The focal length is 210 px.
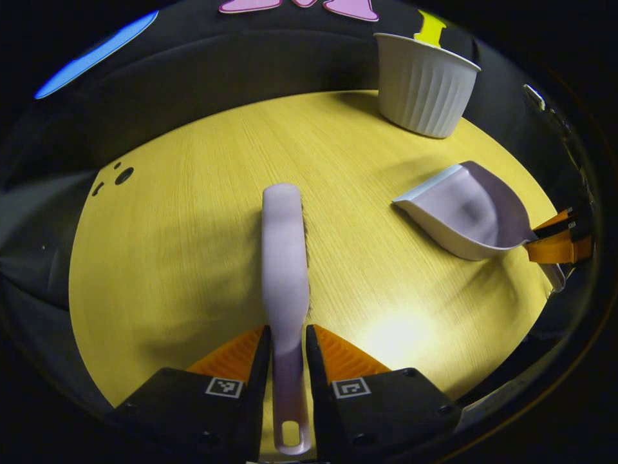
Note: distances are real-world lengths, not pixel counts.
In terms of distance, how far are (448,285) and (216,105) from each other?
0.572 m

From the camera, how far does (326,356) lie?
9.9 centimetres

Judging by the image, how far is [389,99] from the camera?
1.015 feet

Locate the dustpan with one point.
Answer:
(463, 209)

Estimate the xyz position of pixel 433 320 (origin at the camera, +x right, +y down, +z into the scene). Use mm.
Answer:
(139, 107, 176)

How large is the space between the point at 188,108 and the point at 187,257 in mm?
393

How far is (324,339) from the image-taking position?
12.2cm

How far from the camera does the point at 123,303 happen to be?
16.5 centimetres

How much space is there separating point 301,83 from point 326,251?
47.3 cm

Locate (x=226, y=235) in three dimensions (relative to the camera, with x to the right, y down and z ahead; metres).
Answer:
(-0.095, 0.004, 0.224)

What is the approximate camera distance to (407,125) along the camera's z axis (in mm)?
330

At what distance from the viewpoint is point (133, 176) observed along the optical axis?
28.1 centimetres

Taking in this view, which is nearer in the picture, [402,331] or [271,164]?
[402,331]

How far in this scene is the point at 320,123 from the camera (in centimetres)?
34.3

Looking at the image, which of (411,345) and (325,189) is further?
(325,189)

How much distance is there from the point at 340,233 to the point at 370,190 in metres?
0.086

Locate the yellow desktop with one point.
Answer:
[187,245]

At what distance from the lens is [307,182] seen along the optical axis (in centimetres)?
26.4

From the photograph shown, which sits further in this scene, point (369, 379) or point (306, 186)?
point (306, 186)

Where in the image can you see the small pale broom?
(284, 258)
